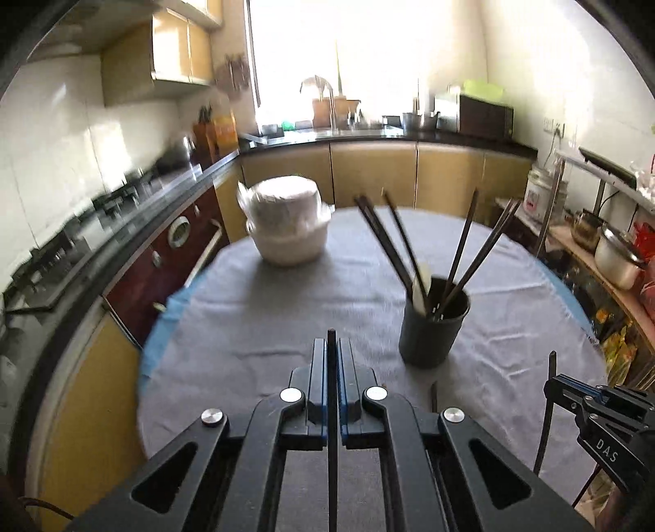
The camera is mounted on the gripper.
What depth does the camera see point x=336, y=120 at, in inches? 52.0 in
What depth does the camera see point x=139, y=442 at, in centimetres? 23.0 cm
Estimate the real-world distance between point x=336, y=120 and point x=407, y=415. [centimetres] 162.2 cm
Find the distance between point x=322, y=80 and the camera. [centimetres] 110.7 cm
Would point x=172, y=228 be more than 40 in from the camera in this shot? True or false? false
